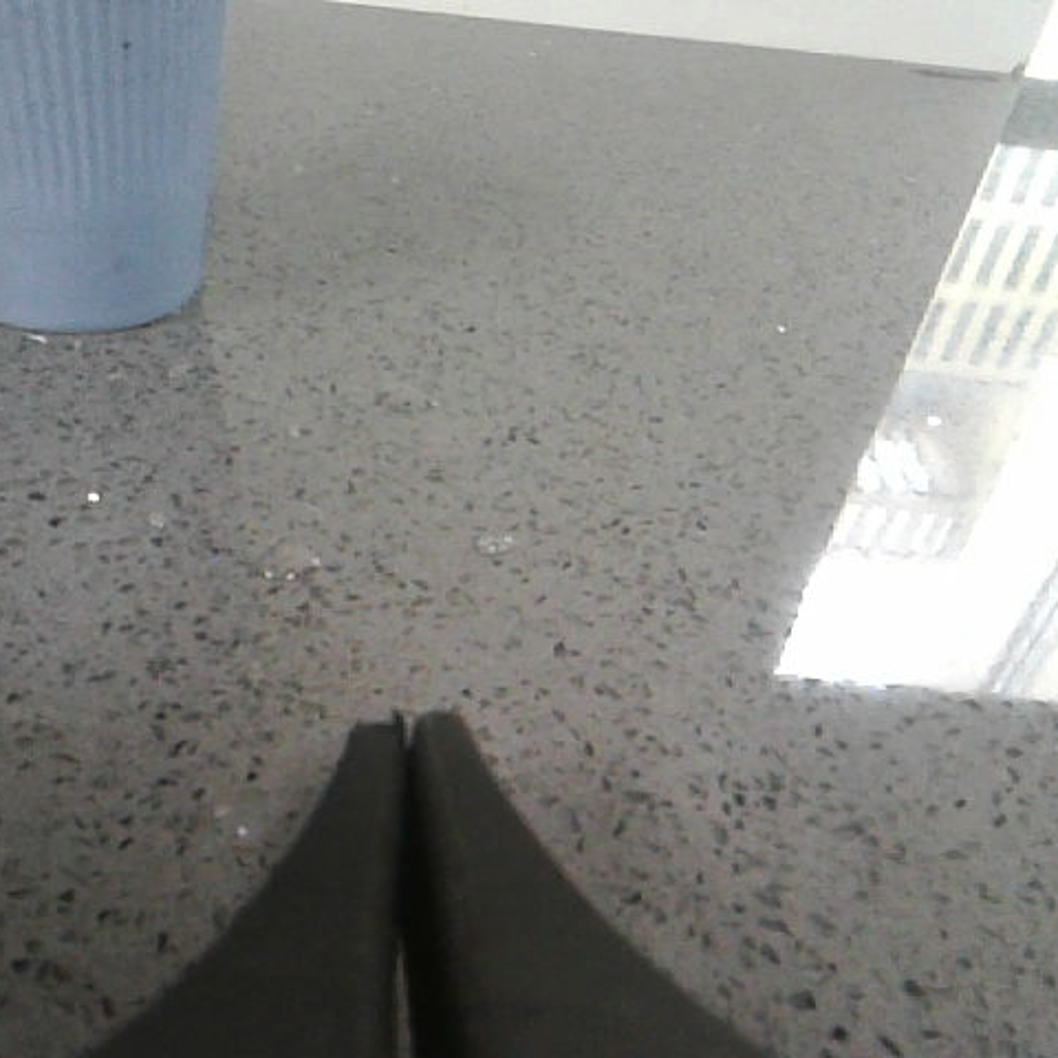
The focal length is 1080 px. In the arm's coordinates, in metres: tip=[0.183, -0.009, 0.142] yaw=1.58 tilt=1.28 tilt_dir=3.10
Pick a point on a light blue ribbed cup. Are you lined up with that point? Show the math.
Light blue ribbed cup: at (47, 144)
Spot straight below the gripper: (391, 991)
Offset right in the image ~ -0.075 m
Offset up in the image ~ 0.144 m
Image right, in the arm's axes = (cos(yaw), sin(yaw)) = (cos(1.58), sin(1.58)) = (-0.009, 1.000)
Image up, in the arm's axes = (-sin(yaw), cos(yaw)) = (-1.000, -0.009)
Move = offset right * image right + offset up * image up = -0.075 * (-0.009, 1.000) + 0.144 * (-1.000, -0.009) = (-0.143, -0.076) m
Target = tip + move = (0.183, -0.009) + (-0.143, -0.076) = (0.040, -0.085) m
Distance to move = sqrt((-0.143)**2 + (-0.076)**2) = 0.162 m
Lined up (within 0.02 m)? 0.162 >= 0.02, so no
